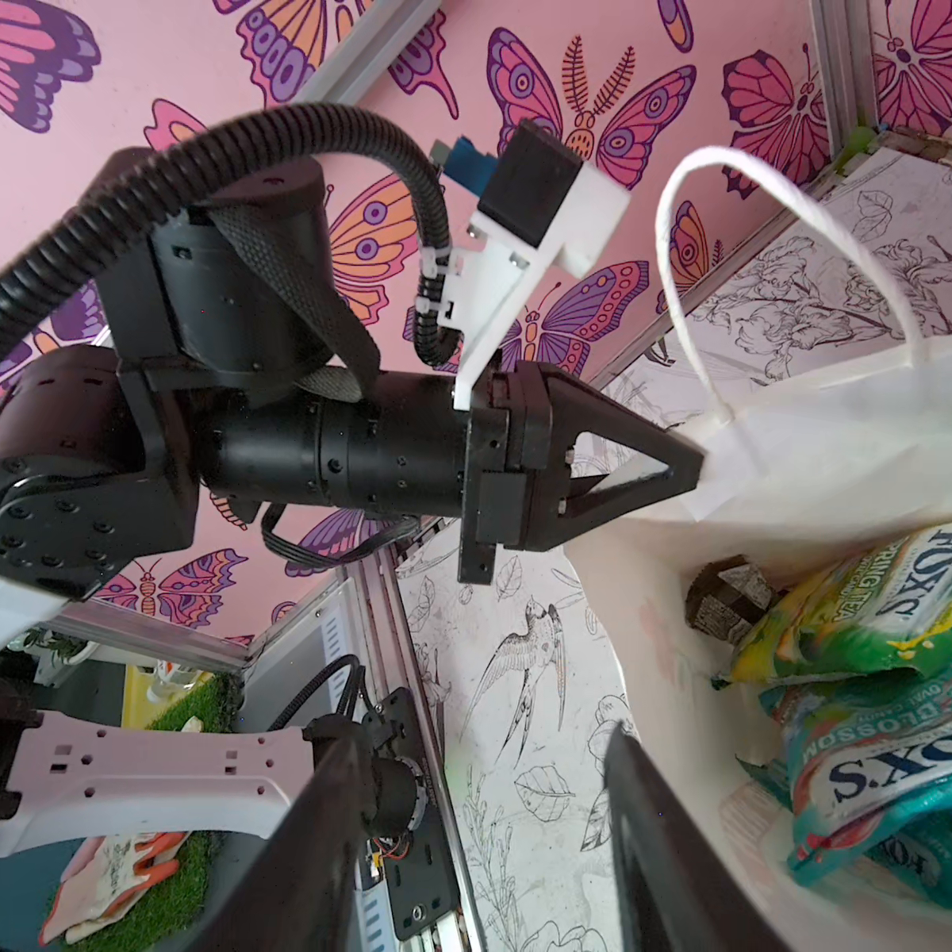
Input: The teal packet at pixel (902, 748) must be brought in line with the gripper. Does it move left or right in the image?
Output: left
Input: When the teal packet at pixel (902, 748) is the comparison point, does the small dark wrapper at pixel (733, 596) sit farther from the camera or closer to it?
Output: farther
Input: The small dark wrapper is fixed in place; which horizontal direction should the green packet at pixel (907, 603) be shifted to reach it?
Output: left
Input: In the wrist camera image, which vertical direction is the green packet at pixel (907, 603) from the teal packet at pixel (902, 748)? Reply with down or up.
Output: up
